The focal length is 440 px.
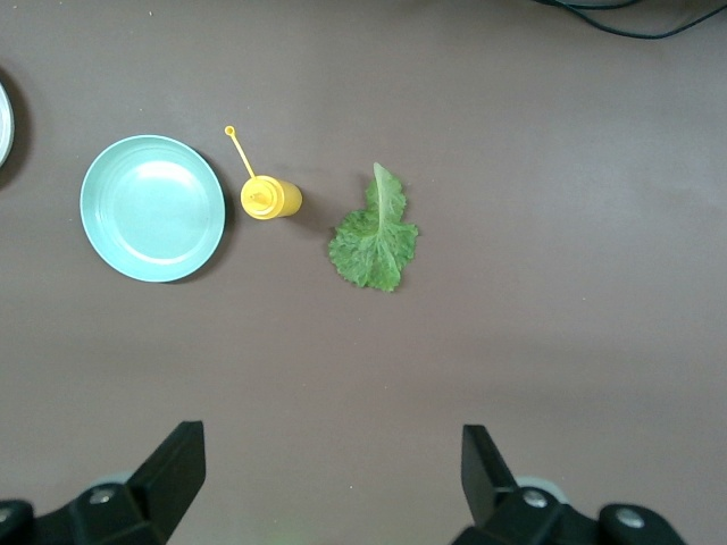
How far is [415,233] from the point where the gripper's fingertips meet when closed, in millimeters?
472

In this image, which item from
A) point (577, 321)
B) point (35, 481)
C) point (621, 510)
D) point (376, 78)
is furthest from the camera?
point (35, 481)

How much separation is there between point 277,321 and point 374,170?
0.256 m

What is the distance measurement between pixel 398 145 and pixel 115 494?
558mm

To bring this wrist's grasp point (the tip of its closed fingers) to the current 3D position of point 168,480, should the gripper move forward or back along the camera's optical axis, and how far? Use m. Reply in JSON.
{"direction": "back", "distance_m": 0.042}

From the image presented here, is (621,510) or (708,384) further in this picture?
(708,384)

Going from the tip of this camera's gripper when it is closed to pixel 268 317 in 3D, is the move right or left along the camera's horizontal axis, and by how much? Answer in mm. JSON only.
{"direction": "left", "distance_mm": 131}

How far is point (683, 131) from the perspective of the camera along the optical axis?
1.965 feet

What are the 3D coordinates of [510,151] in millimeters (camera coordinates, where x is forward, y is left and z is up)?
(604, -199, 170)

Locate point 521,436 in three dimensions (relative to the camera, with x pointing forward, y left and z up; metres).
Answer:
(0.662, -0.235, -0.246)

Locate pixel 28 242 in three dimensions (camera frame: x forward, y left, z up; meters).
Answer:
(0.627, 0.486, 0.046)

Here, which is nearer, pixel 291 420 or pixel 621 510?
pixel 621 510

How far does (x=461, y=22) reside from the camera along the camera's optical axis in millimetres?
582

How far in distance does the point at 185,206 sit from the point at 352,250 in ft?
0.789

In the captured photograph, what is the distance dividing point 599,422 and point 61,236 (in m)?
0.837

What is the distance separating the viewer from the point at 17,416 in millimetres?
664

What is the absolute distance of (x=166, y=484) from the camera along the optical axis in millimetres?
121

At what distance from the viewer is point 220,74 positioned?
0.593 m

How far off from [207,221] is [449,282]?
1.149 feet

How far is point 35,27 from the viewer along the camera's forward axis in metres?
0.586

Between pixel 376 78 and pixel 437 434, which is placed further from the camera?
pixel 437 434

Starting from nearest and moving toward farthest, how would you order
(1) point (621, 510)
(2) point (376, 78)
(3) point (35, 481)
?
(1) point (621, 510) < (2) point (376, 78) < (3) point (35, 481)

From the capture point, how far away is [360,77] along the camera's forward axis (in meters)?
0.592

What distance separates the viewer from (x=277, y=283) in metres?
0.632

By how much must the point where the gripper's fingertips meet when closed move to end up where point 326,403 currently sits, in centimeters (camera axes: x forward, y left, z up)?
(49.4, 4.9, -13.4)

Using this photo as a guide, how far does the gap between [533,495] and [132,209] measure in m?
0.642

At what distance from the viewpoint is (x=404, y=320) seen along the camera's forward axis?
638 millimetres
